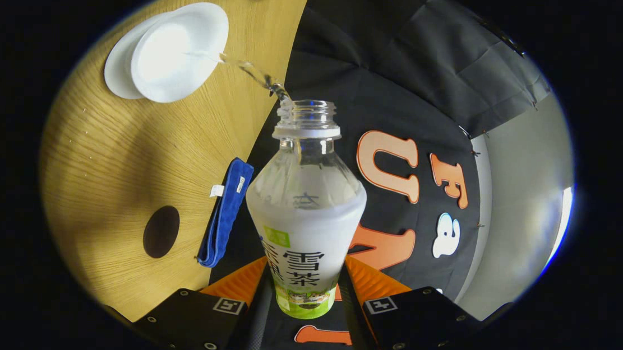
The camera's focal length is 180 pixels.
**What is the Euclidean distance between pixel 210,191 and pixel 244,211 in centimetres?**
20.2 cm.

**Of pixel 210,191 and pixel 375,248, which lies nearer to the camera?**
Pixel 210,191.

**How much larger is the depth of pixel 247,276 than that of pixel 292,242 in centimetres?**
2.4 cm.

